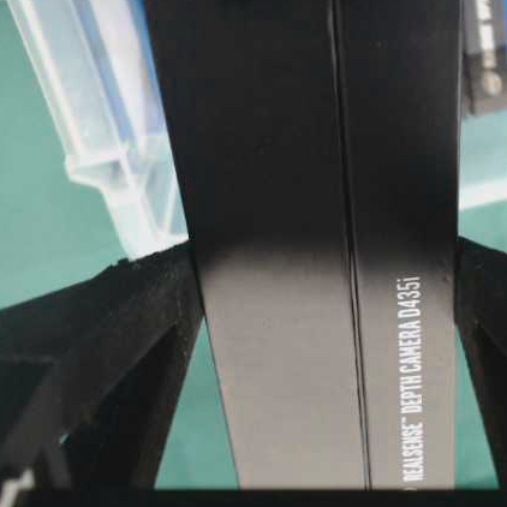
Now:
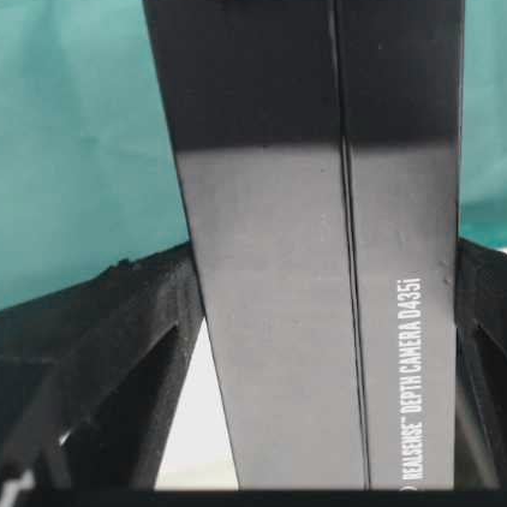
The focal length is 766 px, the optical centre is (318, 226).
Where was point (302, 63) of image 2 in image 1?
moved
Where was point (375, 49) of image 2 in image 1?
moved
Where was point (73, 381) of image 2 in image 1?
on the gripper
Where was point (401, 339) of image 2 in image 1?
moved
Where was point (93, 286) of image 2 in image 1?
on the gripper
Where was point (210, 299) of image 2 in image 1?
moved
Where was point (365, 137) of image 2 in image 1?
moved
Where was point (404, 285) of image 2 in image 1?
moved
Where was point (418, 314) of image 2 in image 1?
moved
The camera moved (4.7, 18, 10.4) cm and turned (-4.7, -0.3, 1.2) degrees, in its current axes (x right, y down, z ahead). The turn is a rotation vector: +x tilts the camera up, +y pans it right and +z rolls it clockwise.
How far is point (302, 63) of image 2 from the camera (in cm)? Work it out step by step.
Match in image 1: it moved, so can't triangulate
Depth ≈ 13.4 cm
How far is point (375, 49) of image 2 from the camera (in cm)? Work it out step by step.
Match in image 1: it moved, so can't triangulate
Depth ≈ 13.3 cm
